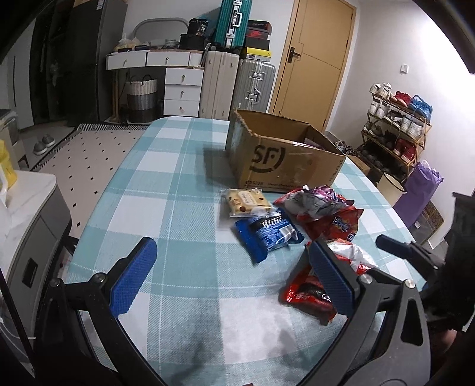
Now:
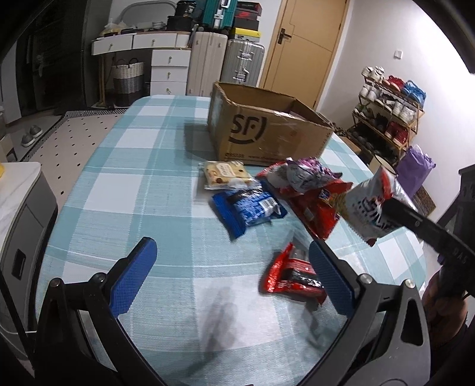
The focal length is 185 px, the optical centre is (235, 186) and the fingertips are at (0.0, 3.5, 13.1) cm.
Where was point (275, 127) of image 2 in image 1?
[292, 156]
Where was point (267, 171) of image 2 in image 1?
[284, 198]
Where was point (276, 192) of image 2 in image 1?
[293, 218]
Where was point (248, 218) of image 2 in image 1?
[269, 244]
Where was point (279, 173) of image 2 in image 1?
[296, 200]
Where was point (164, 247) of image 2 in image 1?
[191, 270]
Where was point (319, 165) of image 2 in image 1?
[333, 193]
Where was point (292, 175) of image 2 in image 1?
[308, 202]
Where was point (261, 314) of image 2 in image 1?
[279, 329]
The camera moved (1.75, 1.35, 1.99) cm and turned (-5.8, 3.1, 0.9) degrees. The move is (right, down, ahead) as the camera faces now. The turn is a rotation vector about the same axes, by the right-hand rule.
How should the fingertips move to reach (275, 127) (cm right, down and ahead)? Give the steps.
Same point in image 1: (292, 156)
Lens distortion: small
With the camera's turn undone = (292, 156) rotated by (5.8, -3.1, -0.9) degrees = (282, 136)
Parallax in y = 136 - 127 = 9 px, too small to triangulate
Depth by eye ≈ 30.3 cm
Right of the camera ≈ 6.8 cm
Down from the camera ≈ -10.3 cm
Offset = (right, down, depth) - fingertips = (6.8, -10.3, 30.3) - (0.0, 3.5, 13.1) = (6.8, -13.8, 17.2) cm
Between the fingers? no
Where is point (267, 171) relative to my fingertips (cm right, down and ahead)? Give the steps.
Same point in image 1: (284, 198)
Lens distortion: small
With the camera's turn undone = (284, 198) rotated by (5.8, -3.1, -0.9) degrees = (273, 179)
Parallax in y = 179 - 171 = 8 px, too small to triangulate
Depth by eye ≈ 32.7 cm
Right of the camera ≈ 5.7 cm
Down from the camera ≈ -2.8 cm
Offset = (right, down, depth) - fingertips = (5.7, -2.8, 32.7) - (0.0, 3.5, 13.1) = (5.7, -6.3, 19.6) cm
Between the fingers? no
